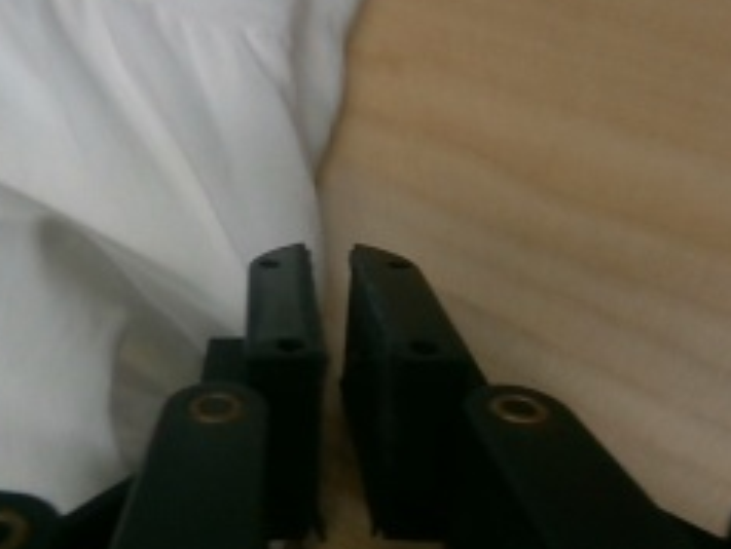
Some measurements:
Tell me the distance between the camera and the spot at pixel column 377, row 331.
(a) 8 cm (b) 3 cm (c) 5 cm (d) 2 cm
a
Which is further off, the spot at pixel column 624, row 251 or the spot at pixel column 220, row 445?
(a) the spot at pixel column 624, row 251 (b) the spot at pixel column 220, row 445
a
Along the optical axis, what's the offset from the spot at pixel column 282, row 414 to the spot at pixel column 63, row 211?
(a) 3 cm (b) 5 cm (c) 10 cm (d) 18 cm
b
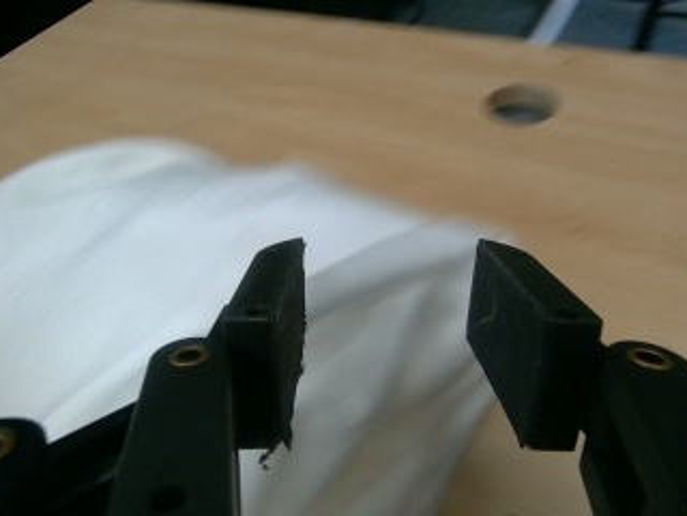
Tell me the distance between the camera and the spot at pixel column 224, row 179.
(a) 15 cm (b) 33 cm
b
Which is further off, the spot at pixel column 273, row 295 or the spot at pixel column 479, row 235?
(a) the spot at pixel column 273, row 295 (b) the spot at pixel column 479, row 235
b
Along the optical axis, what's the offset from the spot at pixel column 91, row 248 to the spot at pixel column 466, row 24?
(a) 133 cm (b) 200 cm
a
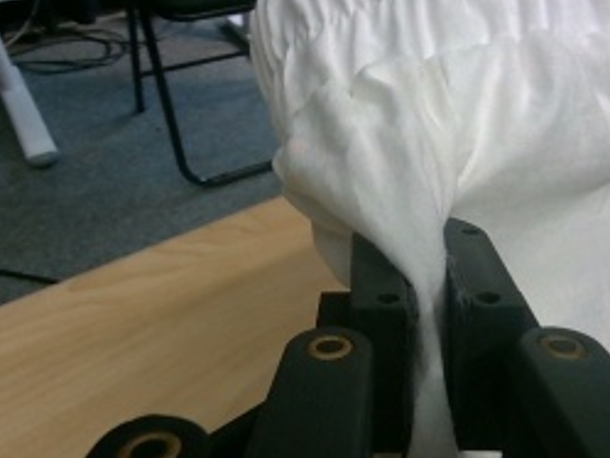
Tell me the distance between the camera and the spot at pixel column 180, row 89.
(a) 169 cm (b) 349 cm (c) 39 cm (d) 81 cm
a
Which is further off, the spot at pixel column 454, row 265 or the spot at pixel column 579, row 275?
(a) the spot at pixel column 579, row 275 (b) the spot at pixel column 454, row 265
a
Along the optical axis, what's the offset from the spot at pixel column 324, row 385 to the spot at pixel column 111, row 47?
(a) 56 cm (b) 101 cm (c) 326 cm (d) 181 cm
d
